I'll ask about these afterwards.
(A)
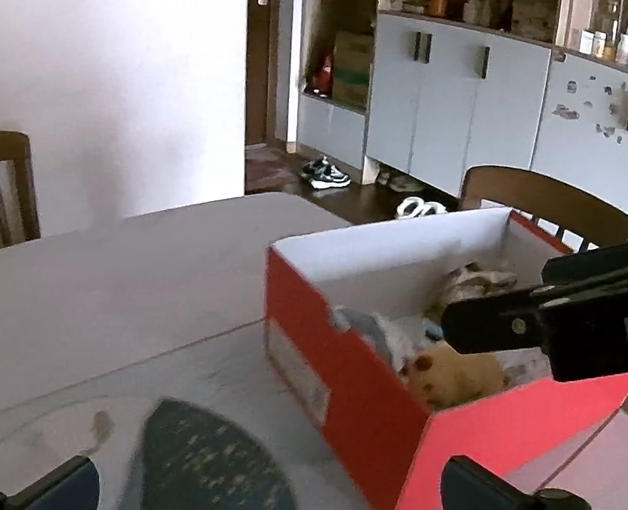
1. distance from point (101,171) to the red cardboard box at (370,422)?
1173 millimeters.
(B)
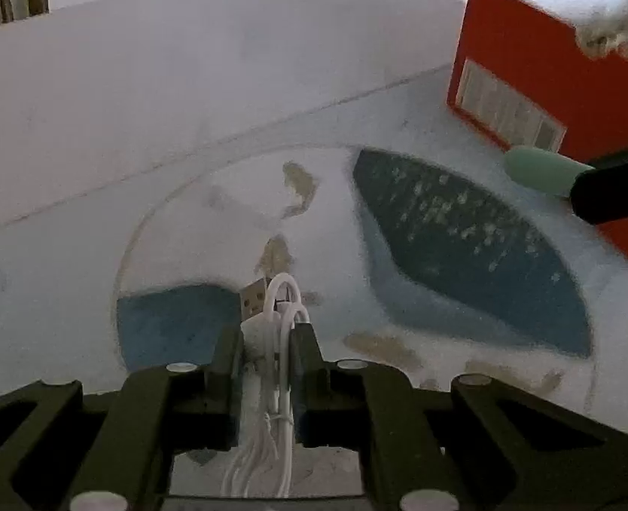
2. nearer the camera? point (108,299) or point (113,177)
Point (108,299).
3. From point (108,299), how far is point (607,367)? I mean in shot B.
253 millimeters.
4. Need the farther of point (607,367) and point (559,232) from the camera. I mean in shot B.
Point (559,232).
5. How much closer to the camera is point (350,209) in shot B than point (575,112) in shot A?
1510 millimeters.
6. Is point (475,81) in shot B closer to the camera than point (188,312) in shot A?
Yes.
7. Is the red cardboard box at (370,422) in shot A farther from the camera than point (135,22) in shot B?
No.
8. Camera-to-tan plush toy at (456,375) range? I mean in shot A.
364 millimeters.
